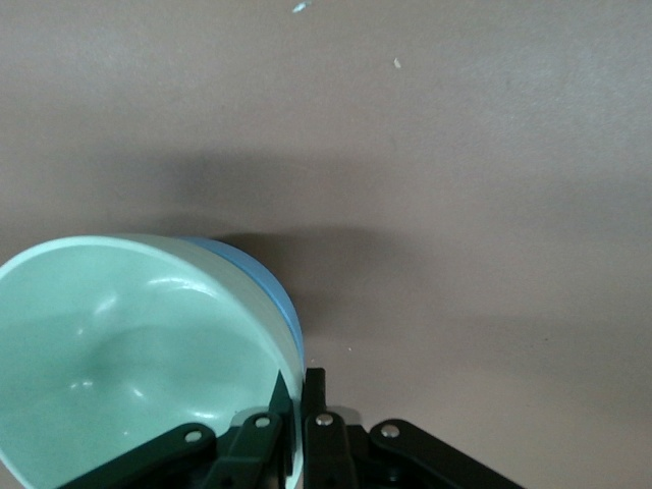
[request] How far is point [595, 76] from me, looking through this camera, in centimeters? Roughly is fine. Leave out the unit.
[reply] 19
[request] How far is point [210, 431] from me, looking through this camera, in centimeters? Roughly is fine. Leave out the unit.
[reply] 11
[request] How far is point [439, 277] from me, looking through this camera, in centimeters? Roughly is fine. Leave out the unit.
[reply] 23
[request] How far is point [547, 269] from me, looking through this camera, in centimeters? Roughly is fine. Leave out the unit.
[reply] 22
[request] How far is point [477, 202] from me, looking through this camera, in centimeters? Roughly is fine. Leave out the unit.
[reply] 22
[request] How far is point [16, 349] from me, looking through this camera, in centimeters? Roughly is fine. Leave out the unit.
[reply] 15
